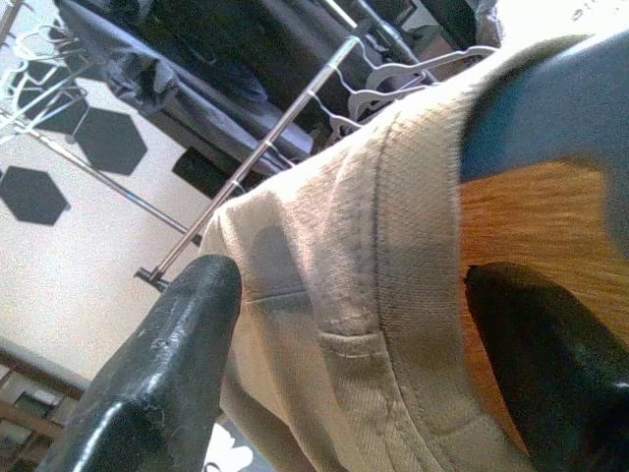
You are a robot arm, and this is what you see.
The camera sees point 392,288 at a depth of 8 centimetres.
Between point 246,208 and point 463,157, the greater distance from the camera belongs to point 246,208.
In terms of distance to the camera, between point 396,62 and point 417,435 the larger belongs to point 396,62.
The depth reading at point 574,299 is 8 centimetres.
